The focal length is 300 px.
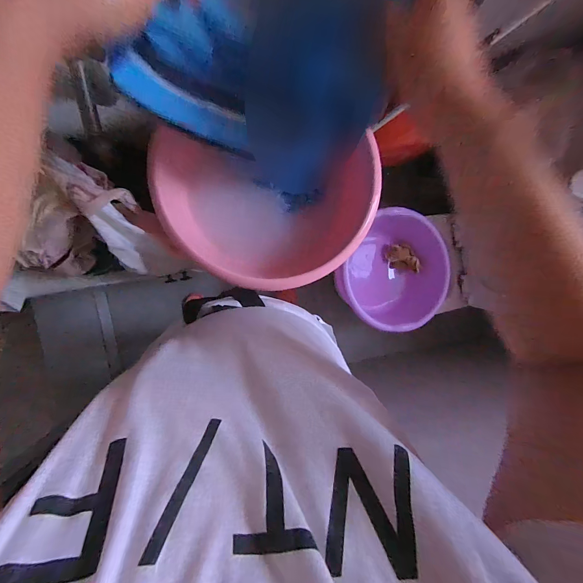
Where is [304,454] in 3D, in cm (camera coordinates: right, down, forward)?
(1.0, 12.1, 22.8)

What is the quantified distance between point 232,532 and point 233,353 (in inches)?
6.41

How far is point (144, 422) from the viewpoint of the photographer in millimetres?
219

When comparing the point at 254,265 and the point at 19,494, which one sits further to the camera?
the point at 254,265

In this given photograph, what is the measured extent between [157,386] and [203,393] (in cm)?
3.7

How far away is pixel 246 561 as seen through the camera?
166 mm

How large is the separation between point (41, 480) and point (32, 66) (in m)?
0.248

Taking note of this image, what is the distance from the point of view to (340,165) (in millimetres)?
547

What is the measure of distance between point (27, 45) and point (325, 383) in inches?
12.34

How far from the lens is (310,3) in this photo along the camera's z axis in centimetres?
43.1

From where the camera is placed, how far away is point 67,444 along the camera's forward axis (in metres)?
0.201

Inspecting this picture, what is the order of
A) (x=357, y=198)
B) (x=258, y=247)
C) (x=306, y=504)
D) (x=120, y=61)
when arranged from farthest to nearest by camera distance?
(x=258, y=247), (x=357, y=198), (x=120, y=61), (x=306, y=504)

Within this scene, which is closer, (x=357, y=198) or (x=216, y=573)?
(x=216, y=573)

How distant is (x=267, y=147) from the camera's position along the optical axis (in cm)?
54.3

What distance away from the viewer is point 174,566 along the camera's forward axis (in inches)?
6.16

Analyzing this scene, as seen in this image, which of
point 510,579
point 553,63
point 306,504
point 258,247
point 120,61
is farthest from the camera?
point 553,63

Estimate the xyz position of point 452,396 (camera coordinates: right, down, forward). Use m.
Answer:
(0.622, 0.405, 1.173)

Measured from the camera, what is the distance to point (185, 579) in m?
0.154

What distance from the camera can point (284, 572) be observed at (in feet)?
0.533

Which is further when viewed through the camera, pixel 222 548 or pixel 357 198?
pixel 357 198

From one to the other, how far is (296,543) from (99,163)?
0.577 metres

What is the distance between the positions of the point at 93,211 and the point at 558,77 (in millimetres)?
1087

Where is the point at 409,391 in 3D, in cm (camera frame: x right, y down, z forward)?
(53.3, 44.7, 136.9)
